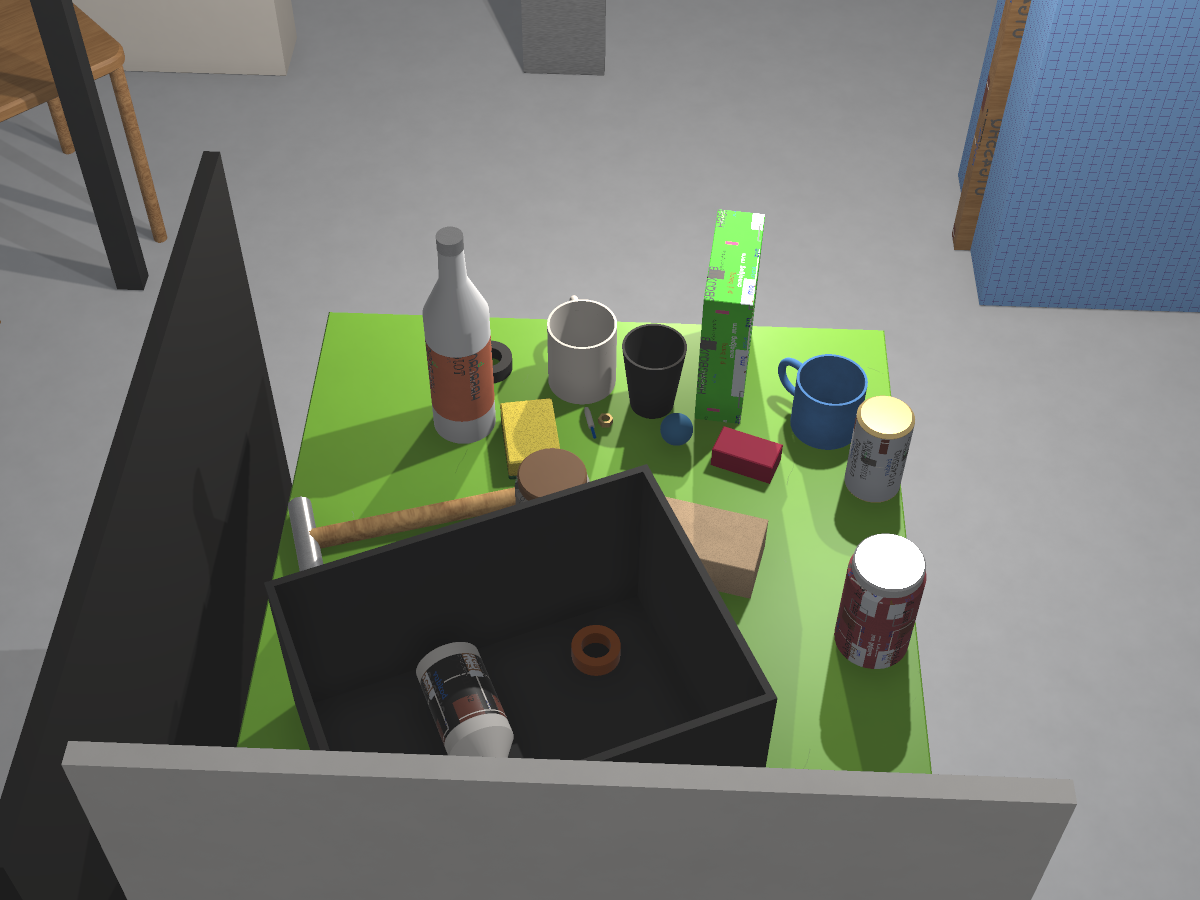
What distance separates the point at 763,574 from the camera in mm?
1825

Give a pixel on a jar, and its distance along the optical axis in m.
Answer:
(880, 601), 1.646 m

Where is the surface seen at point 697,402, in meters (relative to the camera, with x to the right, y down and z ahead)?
(0.119, -0.058, 1.955)

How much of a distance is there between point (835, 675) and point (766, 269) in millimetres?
1676

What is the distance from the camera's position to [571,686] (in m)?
1.722

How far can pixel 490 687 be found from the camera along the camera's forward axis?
5.438 feet

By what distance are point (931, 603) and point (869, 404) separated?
39.70 inches

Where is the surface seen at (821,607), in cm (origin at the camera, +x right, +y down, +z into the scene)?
(24.7, 17.6, 179.5)

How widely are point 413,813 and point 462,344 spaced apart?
721mm

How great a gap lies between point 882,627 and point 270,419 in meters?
0.961

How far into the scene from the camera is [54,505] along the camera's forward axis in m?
2.877

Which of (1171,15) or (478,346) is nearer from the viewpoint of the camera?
(478,346)

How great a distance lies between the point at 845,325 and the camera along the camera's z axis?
10.466 ft

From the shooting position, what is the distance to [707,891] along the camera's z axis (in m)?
1.298

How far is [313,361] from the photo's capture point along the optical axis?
3.114 m

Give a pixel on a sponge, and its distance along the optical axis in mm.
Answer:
(527, 430), 1921 mm

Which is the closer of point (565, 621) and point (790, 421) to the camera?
point (565, 621)

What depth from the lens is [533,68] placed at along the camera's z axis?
3.705 m
